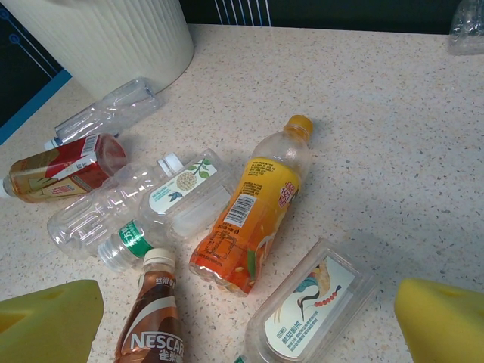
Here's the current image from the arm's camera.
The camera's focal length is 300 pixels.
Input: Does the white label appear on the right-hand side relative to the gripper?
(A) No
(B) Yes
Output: B
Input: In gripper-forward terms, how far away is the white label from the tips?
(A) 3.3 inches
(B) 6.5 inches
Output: A
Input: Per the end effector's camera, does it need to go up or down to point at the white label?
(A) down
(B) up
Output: A
